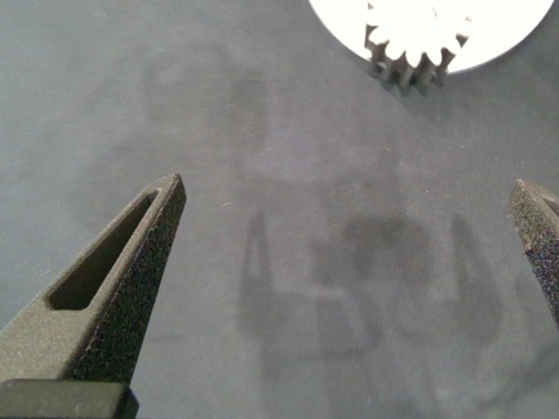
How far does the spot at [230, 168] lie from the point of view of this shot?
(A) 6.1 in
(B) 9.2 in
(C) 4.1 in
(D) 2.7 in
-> (B)
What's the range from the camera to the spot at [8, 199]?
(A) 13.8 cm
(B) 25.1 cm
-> (B)
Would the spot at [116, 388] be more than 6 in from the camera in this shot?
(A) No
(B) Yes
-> (A)
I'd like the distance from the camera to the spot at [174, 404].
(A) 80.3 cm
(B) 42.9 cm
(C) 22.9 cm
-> (C)
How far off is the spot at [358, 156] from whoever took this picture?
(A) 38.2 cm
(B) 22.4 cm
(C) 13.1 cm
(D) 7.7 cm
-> (B)
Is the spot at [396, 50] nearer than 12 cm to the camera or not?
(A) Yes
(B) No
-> (B)
